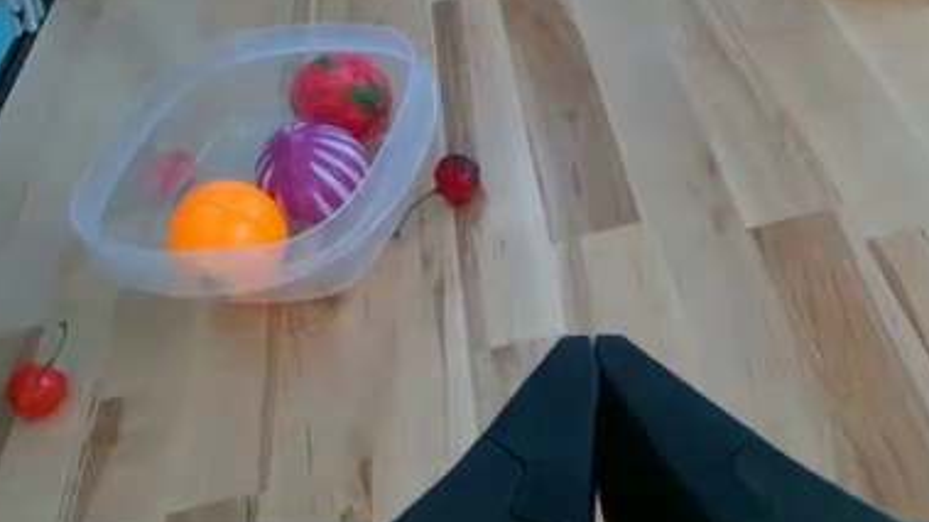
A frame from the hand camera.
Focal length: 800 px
In the end effector's own frame, reaching the red toy located at (37, 381) takes a move of 23.4 cm left, 13.5 cm down and 22.0 cm forward.
The lateral offset of the red fruit located at (344, 96) from the gripper fingertips is 10.5 cm left.
Along the tool axis, the container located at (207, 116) sits beyond the tool tip by 36.0 cm.
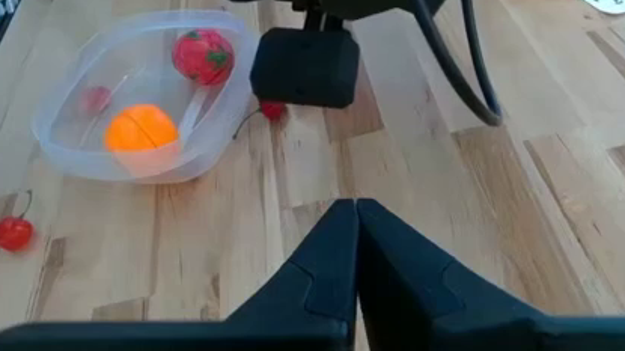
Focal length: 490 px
In the end effector's own frame, reaching the small cherry located at (14, 229) takes a move of 23.3 cm left, 13.7 cm down and 21.8 cm forward.
The lateral offset of the red fruit located at (202, 56) from the gripper fingertips is 10.5 cm left.
Along the tool axis, the red fruit located at (202, 56) sits beyond the tool tip by 31.9 cm.
